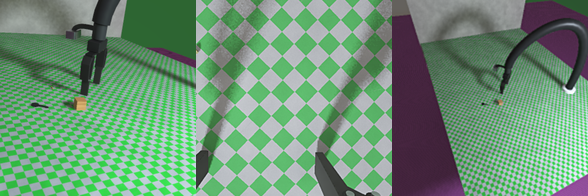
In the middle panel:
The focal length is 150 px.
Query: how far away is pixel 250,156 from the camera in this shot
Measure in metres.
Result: 0.145 m.
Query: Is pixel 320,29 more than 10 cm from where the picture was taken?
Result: Yes.
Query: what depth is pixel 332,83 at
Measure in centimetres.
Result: 15.2 cm.
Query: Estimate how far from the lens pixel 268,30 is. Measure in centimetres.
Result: 13.7 cm.
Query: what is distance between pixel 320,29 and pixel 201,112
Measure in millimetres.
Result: 137 mm.
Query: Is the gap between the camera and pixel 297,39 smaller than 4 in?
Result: No.
